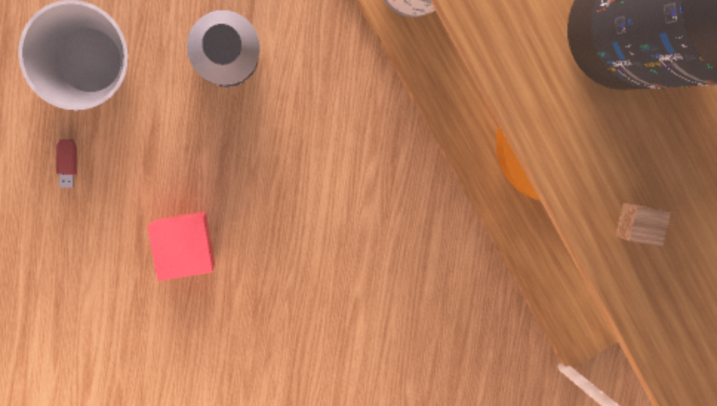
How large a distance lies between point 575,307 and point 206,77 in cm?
40.8

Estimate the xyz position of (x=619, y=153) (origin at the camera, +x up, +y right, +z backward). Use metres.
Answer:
(0.031, 0.165, -0.579)

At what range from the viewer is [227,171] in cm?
82.2

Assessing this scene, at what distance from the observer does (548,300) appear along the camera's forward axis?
853 millimetres

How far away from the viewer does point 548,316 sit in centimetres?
85.5

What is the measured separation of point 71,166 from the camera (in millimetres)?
795

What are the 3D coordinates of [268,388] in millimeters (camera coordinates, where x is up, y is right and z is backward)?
(-178, -86, -847)

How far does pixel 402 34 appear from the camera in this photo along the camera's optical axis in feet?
2.664

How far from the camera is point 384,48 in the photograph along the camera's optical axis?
81.8cm

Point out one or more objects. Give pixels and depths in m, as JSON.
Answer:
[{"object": "bottle", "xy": [224, 48], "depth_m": 0.685}]

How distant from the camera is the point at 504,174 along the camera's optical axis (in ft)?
2.736

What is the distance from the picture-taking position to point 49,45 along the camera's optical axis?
0.767 meters
